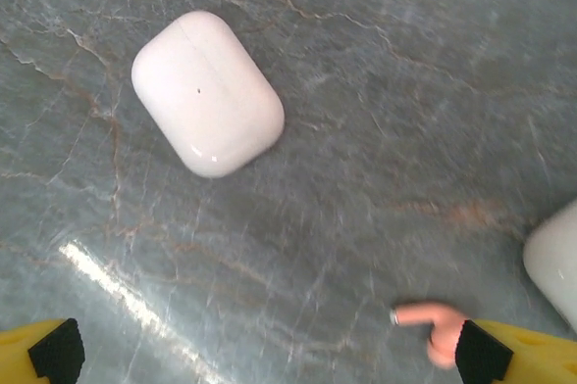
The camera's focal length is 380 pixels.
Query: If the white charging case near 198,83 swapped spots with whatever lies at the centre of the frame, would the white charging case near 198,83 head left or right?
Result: right
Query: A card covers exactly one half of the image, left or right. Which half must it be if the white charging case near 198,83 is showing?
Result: right
